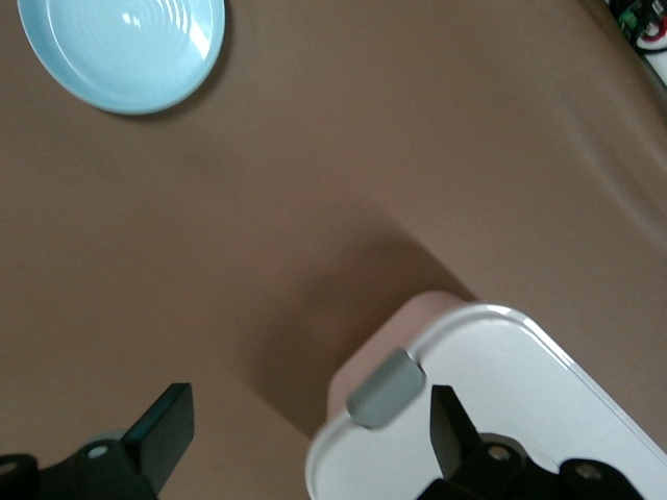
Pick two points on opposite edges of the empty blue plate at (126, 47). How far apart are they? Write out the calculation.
Real size ≈ 16.6 cm
Edge pixels: (38, 57), (218, 57)
Size in the image = 218 - 38 = 180 px
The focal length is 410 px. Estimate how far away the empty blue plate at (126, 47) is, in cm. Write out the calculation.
Depth = focal length × real size / size in the image = 410 × 16.6 / 180 = 37.8 cm
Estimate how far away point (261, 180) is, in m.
0.426
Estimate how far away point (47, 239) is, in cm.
42.1
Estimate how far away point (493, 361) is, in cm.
31.9
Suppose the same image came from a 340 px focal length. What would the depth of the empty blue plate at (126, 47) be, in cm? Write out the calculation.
Depth = focal length × real size / size in the image = 340 × 16.6 / 180 = 31.4 cm
